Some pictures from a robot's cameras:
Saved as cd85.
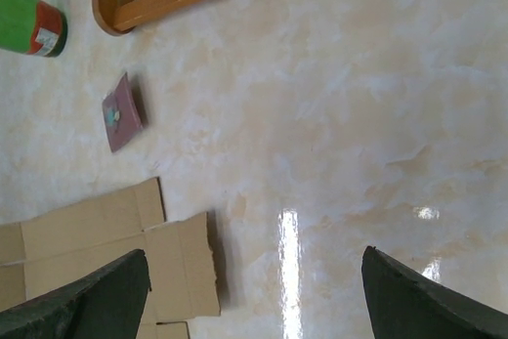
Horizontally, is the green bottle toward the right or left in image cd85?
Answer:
left
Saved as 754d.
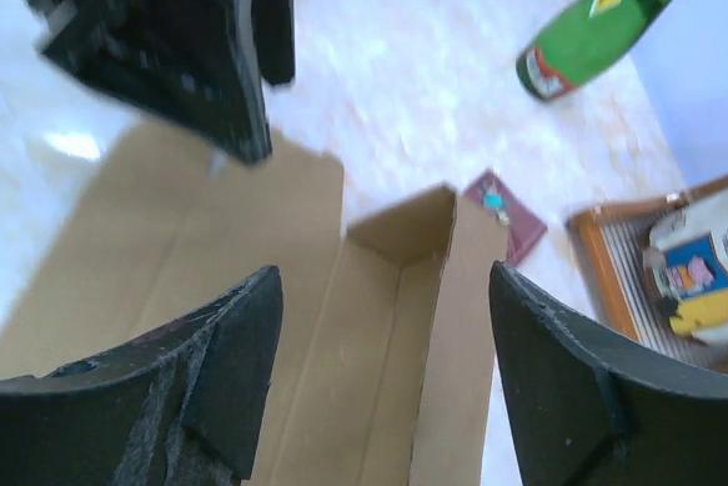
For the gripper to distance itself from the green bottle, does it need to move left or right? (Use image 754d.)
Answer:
left
